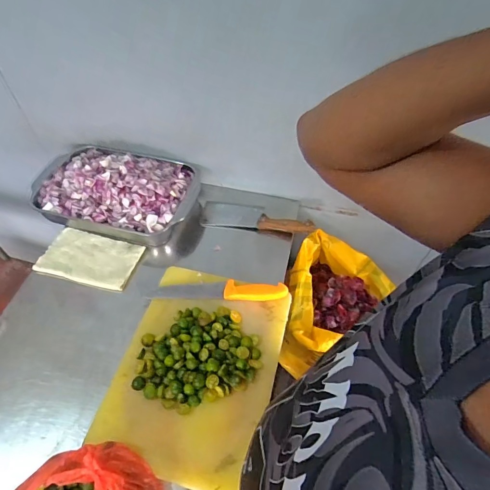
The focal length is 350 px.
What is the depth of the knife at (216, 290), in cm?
80.5
